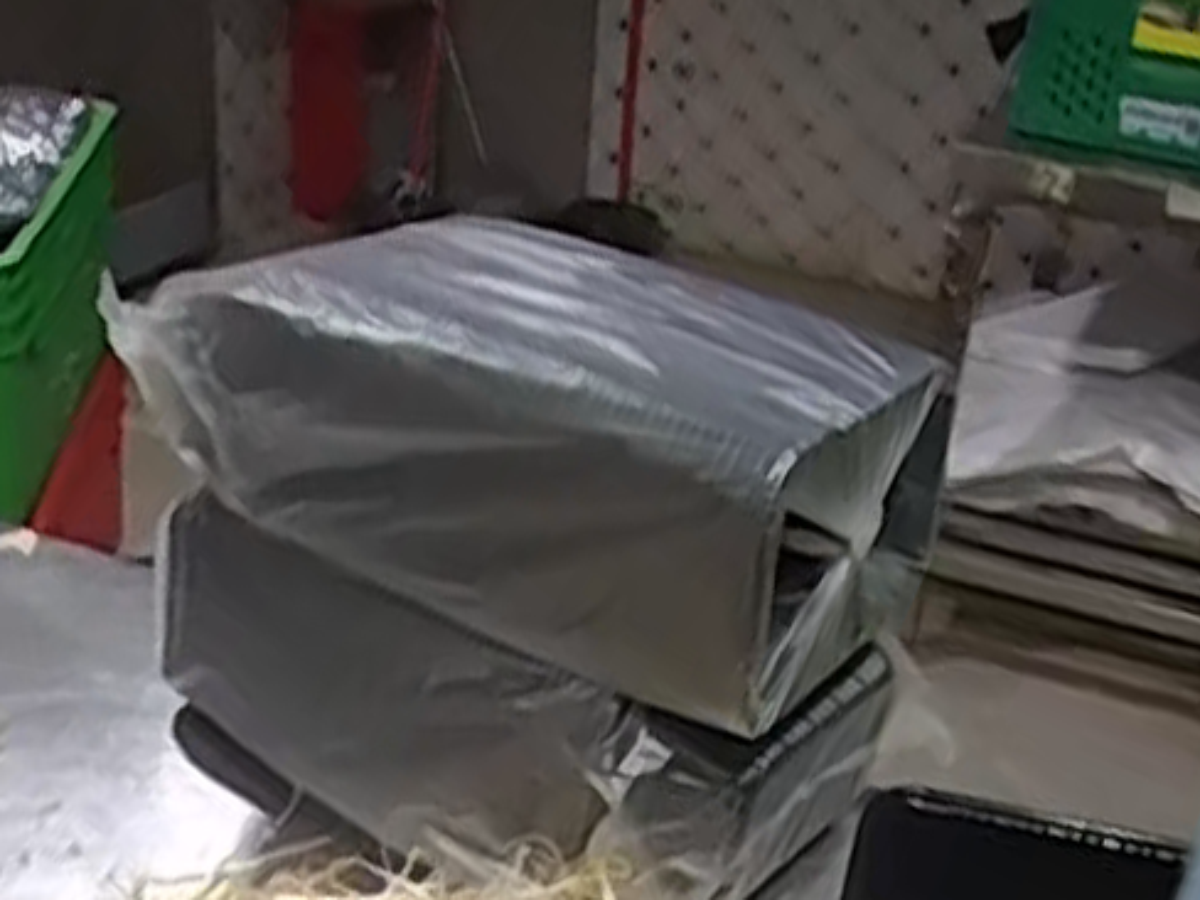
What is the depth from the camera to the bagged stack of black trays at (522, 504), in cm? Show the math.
Edge pixels: (100, 291), (922, 563)
Real size parallel to the image plane ≈ 39.0 cm
Size in pixels = √((922 - 100)² + (563 - 291)²) = 866 px
Focal length ≈ 1650 px
Distance from the camera = focal length × real size / size in pixels = 1650 × 39.0 / 866 = 74.3 cm
